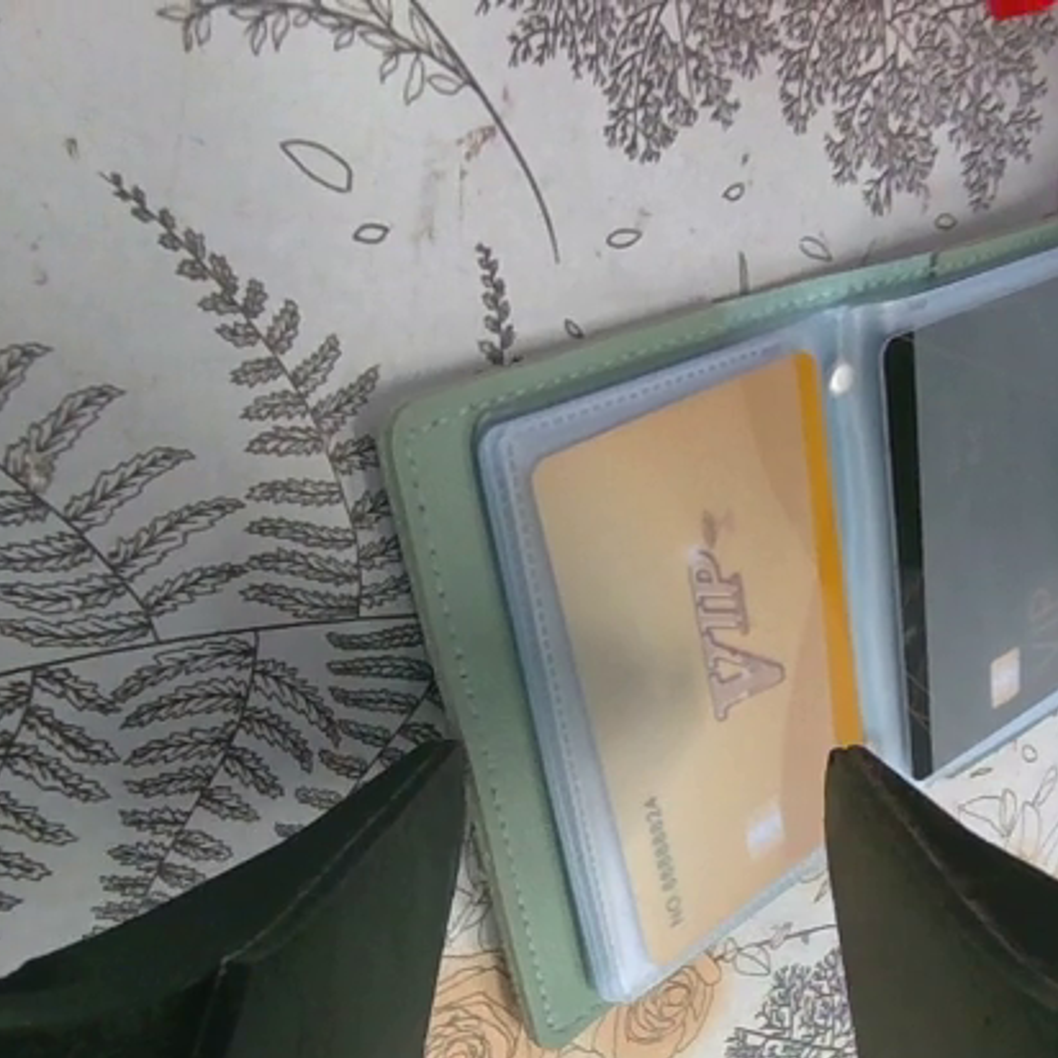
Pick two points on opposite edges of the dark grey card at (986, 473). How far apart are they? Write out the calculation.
Real size ≈ 8.5 cm
Opposite edges: (985, 307), (990, 736)
Size in the image = √((990 - 985)² + (736 - 307)²) = 429 px
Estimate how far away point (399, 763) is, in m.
0.14
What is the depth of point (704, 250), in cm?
16.1
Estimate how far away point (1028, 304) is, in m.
0.20
